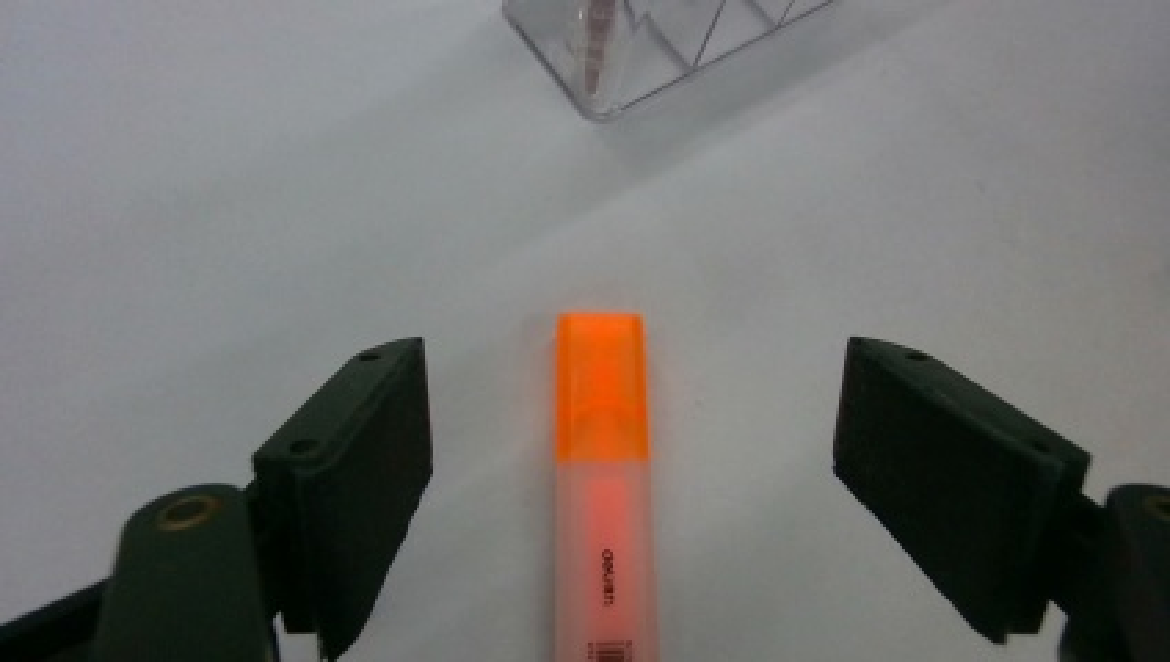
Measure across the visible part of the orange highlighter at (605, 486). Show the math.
Actual size ≈ 2.3 cm
Endpoints: (558, 486), (649, 486)
Size in pixels = 649 - 558 = 91 px
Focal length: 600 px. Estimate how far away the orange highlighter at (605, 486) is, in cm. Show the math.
Distance = focal length * actual size / size in pixels = 600 * 2.3 / 91 = 15.2 cm
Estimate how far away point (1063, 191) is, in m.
0.220
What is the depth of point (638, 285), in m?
0.186
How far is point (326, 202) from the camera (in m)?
0.180
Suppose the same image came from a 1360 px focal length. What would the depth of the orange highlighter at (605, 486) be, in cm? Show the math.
Distance = focal length * actual size / size in pixels = 1360 * 2.3 / 91 = 34.4 cm
